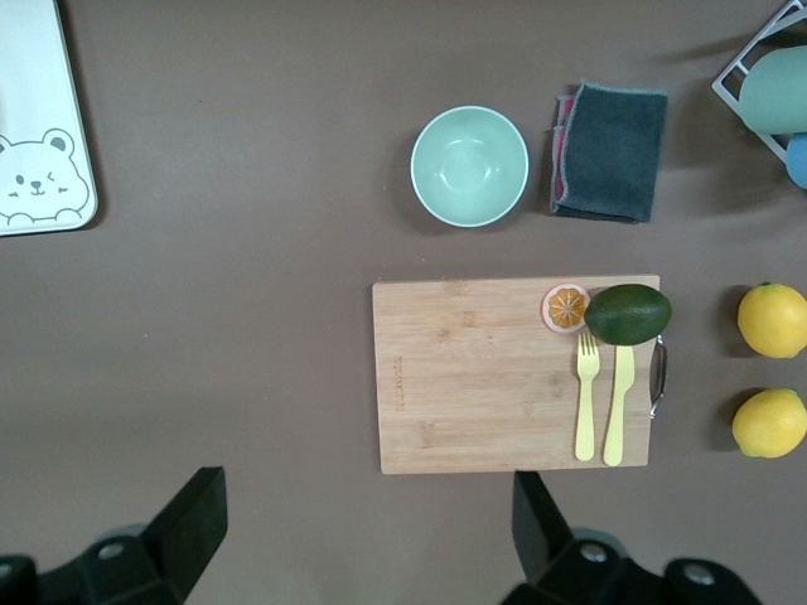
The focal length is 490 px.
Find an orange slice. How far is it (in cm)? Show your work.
Pixel: (564, 303)
Endpoints: (559, 331), (570, 283)
Apparent size = √((570 − 559)² + (331 − 283)²) = 49 px
True size ≈ 5.6 cm
Distance from the camera = focal length × true size ÷ apparent size = 490 × 5.6 ÷ 49 = 56.0 cm
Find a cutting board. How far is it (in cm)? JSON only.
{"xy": [477, 383], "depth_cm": 58.1}
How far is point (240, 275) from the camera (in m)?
0.576
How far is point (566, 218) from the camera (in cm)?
55.8
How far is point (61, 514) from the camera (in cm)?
63.0
